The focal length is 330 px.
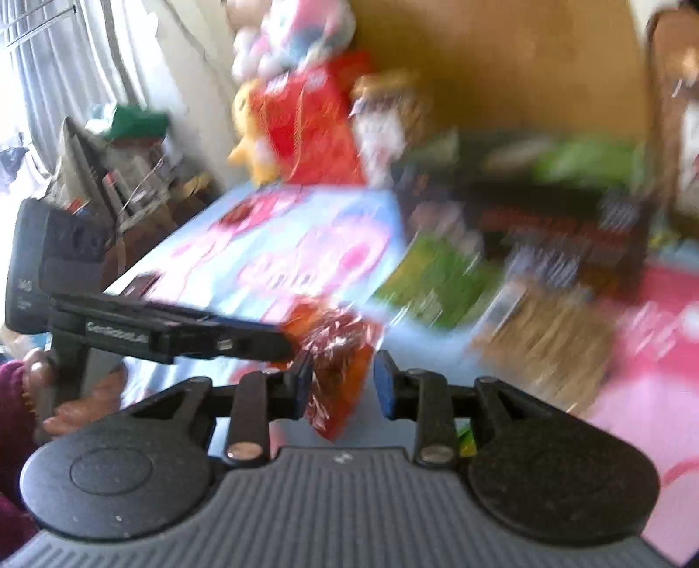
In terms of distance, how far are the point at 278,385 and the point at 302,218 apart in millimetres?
368

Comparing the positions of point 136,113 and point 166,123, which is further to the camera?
point 166,123

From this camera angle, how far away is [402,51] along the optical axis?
1.325 ft

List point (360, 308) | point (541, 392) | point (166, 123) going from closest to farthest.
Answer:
point (541, 392), point (360, 308), point (166, 123)

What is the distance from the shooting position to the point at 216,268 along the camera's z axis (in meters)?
0.409

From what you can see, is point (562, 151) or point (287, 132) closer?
point (562, 151)

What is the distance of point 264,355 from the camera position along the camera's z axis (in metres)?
0.160

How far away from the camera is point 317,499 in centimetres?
4.3

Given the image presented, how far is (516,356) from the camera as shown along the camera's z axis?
0.154m

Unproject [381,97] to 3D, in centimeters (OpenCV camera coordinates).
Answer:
(4.8, -22.6, 35.3)

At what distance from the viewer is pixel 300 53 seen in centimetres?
38.6

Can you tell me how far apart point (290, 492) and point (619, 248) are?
0.696ft

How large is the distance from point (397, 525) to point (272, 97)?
0.553 meters

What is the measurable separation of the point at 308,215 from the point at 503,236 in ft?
0.962

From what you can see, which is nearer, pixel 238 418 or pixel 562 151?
pixel 238 418

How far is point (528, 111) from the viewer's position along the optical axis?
341mm

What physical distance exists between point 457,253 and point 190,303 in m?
0.302

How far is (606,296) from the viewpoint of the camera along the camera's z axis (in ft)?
0.549

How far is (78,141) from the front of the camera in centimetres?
62.7

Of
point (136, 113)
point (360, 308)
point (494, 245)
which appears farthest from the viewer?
point (136, 113)

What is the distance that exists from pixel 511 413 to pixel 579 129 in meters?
0.415

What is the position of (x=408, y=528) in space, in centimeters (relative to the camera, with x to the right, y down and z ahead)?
(0.9, 3.5, 3.6)

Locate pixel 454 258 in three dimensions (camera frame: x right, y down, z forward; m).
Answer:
(0.087, -0.018, 0.244)
